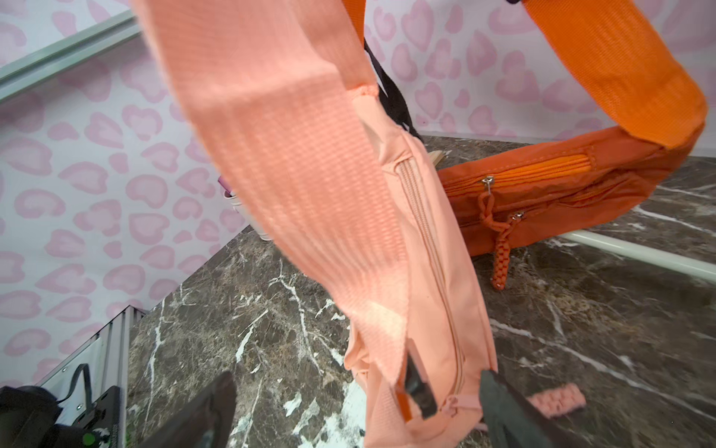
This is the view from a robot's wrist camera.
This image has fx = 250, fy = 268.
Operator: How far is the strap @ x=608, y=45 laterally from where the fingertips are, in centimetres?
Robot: right by 15.4 centimetres
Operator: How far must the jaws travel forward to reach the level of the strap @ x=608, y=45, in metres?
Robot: 0.128 metres
